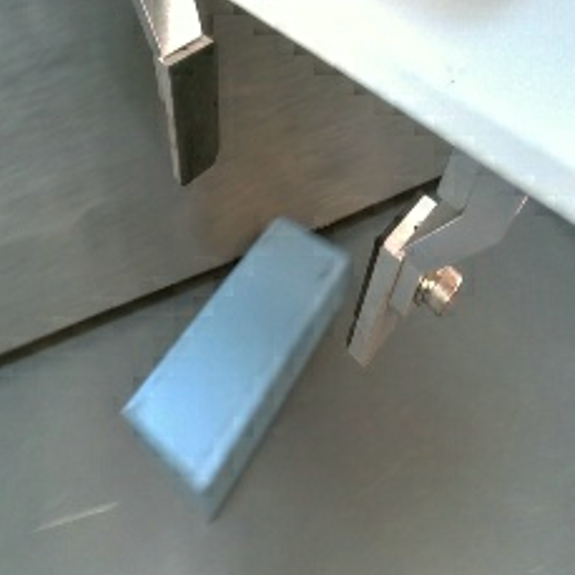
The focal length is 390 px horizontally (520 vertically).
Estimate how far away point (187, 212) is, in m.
0.196
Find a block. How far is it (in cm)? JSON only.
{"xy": [214, 395], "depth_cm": 14.6}
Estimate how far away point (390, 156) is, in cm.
22.2
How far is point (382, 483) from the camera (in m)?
0.154
